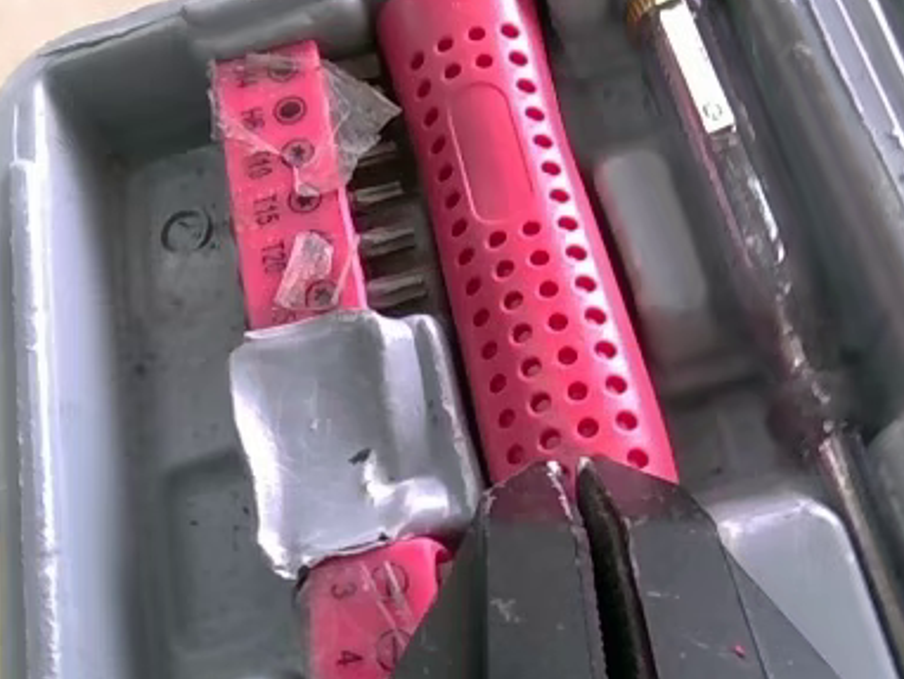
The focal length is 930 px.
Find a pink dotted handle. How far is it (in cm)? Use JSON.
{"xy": [562, 384], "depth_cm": 10.8}
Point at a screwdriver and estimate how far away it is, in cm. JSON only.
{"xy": [675, 17], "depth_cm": 12.1}
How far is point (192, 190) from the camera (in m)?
0.140
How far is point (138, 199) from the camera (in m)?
0.141
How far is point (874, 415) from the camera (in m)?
0.106
